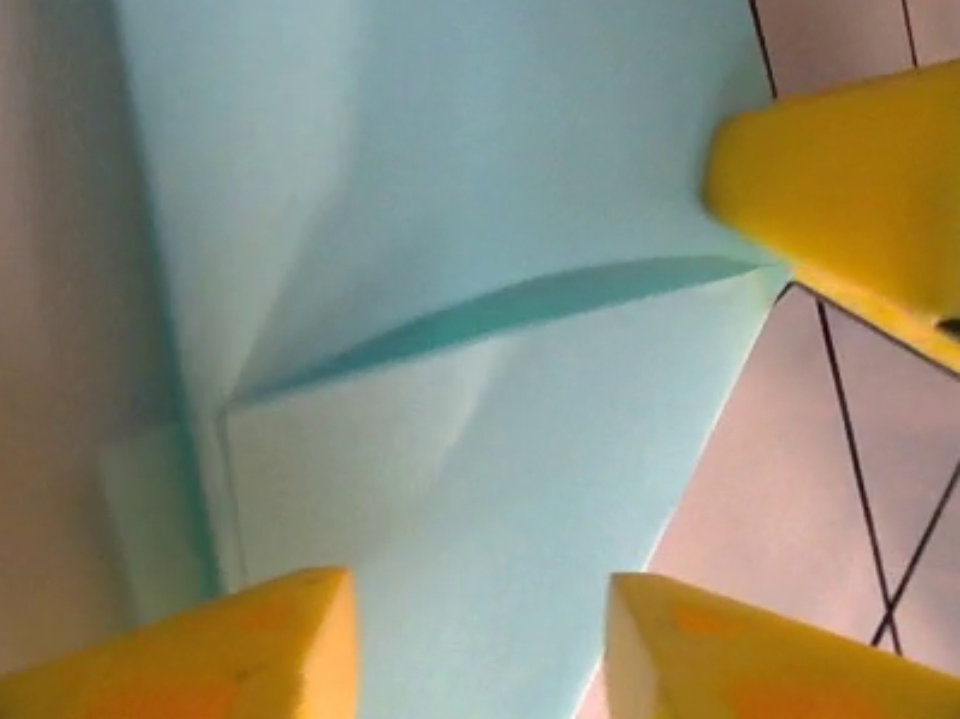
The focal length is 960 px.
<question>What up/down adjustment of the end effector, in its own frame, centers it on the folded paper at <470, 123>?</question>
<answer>0.030 m up</answer>
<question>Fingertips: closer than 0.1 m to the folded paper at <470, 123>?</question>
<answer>yes</answer>
